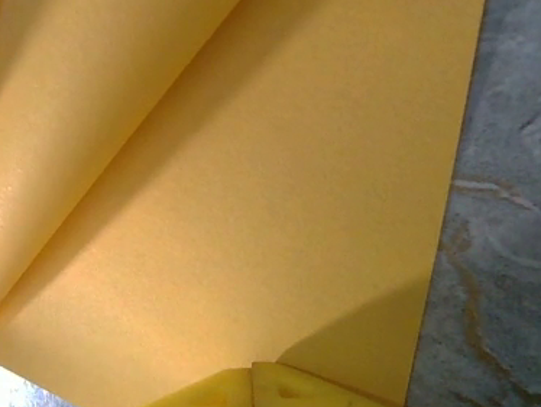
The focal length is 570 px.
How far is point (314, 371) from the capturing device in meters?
0.09

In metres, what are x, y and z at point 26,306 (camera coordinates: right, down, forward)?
(-0.052, 0.022, 0.119)

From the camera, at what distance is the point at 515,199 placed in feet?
0.22

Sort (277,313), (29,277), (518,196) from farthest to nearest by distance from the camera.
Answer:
(29,277) → (277,313) → (518,196)

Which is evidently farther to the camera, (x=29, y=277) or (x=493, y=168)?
(x=29, y=277)

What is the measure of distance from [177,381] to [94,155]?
4.5cm

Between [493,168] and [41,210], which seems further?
[41,210]

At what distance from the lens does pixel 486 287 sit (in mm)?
72

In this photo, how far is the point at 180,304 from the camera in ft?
0.32

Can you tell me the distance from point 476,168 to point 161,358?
67 mm

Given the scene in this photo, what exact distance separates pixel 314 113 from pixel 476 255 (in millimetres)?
27

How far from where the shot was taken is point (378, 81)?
70 millimetres

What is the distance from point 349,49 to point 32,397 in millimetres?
114

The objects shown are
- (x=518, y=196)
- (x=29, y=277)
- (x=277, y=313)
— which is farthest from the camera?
(x=29, y=277)

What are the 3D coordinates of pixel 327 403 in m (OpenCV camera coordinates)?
(0.008, 0.027, 0.078)

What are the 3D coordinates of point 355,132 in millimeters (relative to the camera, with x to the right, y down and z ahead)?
(11, -9, 73)

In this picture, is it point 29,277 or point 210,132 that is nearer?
point 210,132

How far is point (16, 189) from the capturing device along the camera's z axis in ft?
0.32

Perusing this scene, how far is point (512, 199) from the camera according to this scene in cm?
6.7

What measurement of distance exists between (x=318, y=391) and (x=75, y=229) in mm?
53

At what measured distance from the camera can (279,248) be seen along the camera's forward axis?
3.31 inches

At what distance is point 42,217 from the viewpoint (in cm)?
10.0
